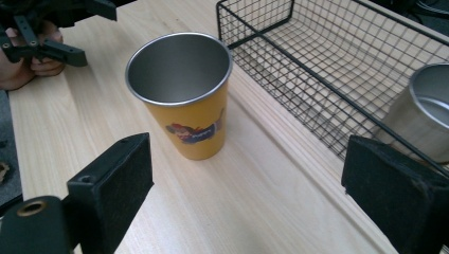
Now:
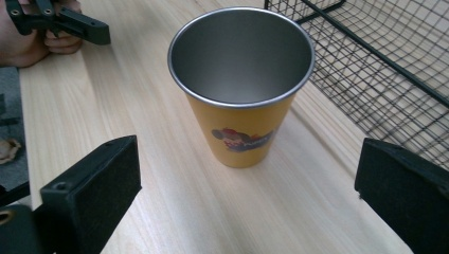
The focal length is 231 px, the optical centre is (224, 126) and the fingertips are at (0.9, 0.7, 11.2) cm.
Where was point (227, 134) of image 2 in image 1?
[176, 129]
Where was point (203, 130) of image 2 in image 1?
[163, 129]
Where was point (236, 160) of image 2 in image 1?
[193, 152]
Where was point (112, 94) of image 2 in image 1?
[92, 107]
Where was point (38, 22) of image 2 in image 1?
[25, 52]
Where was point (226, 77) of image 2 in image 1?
[175, 84]
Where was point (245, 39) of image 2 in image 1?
[188, 56]
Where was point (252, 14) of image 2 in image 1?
[190, 37]
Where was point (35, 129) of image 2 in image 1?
[25, 141]
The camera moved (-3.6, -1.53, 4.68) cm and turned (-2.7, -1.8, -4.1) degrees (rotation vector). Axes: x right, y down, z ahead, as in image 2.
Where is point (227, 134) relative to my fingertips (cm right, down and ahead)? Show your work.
Match in image 1: (176, 129)
Lens distortion: small
With the camera's turn undone = (176, 129) rotated by (2.7, 1.8, 4.1) degrees = (184, 115)
Disparity in x = 184 - 227 = -43 px
Pixels from centre = 184 - 224 = -40 px
Depth = (focal length · move right - pixels from centre · move ahead) / disparity = (231 · (-3.6) - (-40) · 4.68) / (-43) = (-831.6 - (-187.2)) / (-43) = -644.4 / (-43) = 15.0 cm
Right of the camera = (x - centre x) · depth / focal length = (227 - 224) · 15.0 / 231 = 0.2 cm
Down from the camera = (y - centre y) · depth / focal length = (134 - 126) · 15.0 / 231 = 0.5 cm
Offset = (right, down, depth) - fingertips = (0.2, 0.5, 15.0) - (0.9, 0.7, 11.2) = (-0.7, -0.2, 3.8) cm
Would closing now pinch that exact spot? no
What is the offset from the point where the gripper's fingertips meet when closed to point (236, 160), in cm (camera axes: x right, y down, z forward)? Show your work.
Match in image 1: (193, 152)
Lens distortion: small
With the camera's turn undone = (193, 152) rotated by (2.7, 1.8, 4.1) degrees = (199, 139)
Disparity in x = 199 - 236 = -37 px
Pixels from centre = 199 - 224 = -25 px
Depth = (focal length · move right - pixels from centre · move ahead) / disparity = (231 · (-3.6) - (-25) · 4.68) / (-37) = (-831.6 - (-117)) / (-37) = -714.6 / (-37) = 19.3 cm
Right of the camera = (x - centre x) · depth / focal length = (236 - 224) · 19.3 / 231 = 1.0 cm
Down from the camera = (y - centre y) · depth / focal length = (160 - 126) · 19.3 / 231 = 2.8 cm
Offset = (right, down, depth) - fingertips = (1.0, 2.8, 19.3) - (0.9, 0.7, 11.2) = (0.1, 2.1, 8.1) cm
Would closing now pinch that exact spot? no
